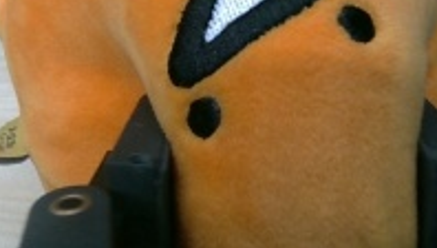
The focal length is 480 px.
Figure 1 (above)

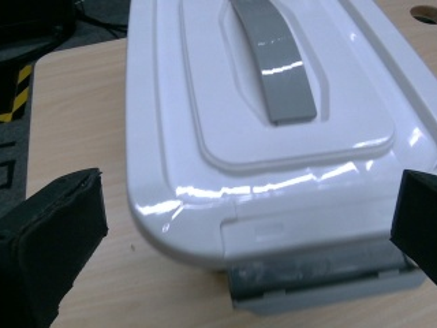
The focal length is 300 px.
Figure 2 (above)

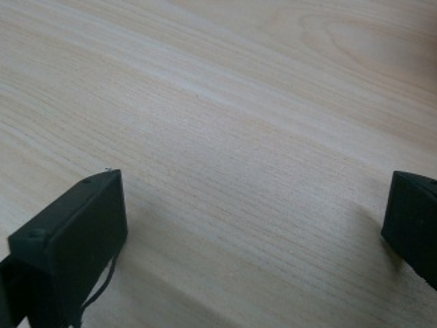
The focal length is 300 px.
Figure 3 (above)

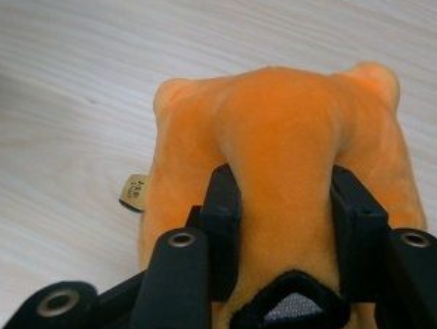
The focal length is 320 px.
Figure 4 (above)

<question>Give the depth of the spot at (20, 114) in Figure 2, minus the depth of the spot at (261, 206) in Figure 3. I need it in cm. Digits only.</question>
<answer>107.0</answer>
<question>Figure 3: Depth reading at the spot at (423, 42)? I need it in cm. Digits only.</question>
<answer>14.4</answer>
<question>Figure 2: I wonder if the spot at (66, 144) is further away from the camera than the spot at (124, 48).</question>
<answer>no</answer>
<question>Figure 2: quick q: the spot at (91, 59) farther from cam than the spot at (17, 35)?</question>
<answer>no</answer>
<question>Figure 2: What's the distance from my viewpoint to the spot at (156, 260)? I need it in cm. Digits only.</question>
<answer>24.3</answer>
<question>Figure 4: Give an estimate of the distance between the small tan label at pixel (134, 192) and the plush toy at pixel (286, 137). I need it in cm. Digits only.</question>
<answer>13.5</answer>
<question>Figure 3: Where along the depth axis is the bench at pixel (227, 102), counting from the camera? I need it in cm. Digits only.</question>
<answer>12.8</answer>
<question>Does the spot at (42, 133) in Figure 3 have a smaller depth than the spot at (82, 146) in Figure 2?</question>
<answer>yes</answer>
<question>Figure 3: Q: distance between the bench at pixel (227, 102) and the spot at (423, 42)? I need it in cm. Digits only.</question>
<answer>10.5</answer>
